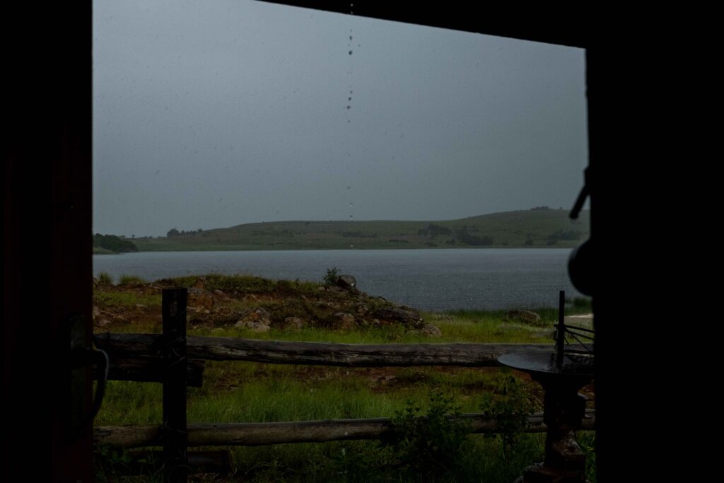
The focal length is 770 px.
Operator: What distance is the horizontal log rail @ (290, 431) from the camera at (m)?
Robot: 4.00 m
